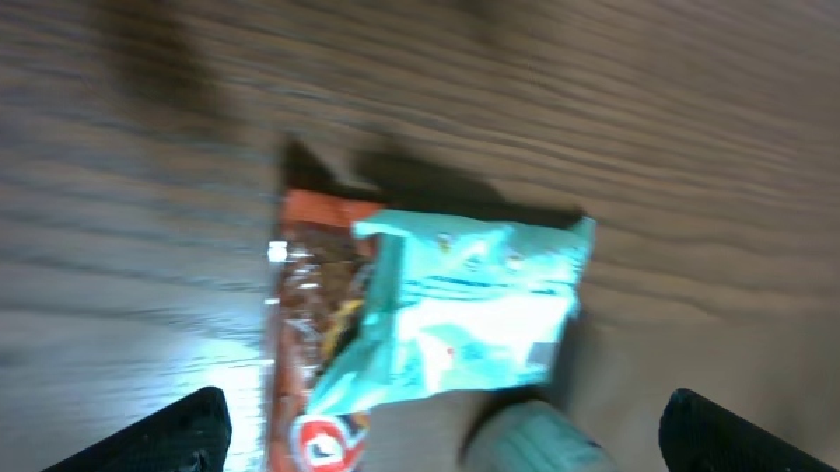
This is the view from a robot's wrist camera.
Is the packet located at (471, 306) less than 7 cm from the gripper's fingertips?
no
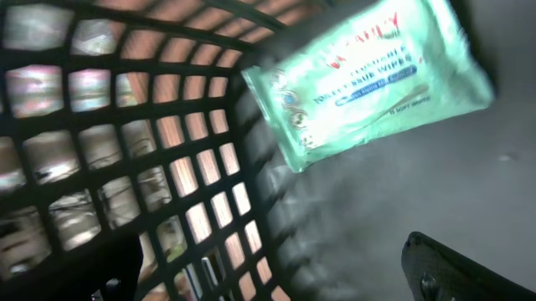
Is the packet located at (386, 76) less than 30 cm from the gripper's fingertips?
yes
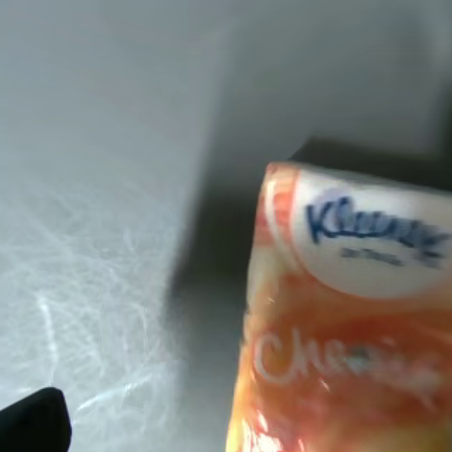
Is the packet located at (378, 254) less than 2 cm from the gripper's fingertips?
no
